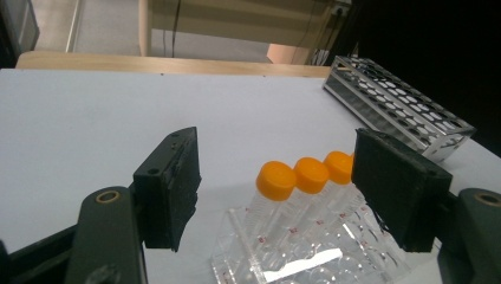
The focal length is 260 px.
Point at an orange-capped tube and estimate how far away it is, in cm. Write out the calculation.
Position in the image: (275, 180)
Edge pixels: (266, 197), (285, 164)
Apparent size = √((285 - 266)² + (197 - 164)²) = 38 px
Physical size ≈ 2.1 cm
Distance = focal length · physical size / apparent size = 260 · 2.1 / 38 = 14.4 cm
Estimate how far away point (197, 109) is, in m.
0.379
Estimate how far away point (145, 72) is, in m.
0.451
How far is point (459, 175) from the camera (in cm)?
42.3
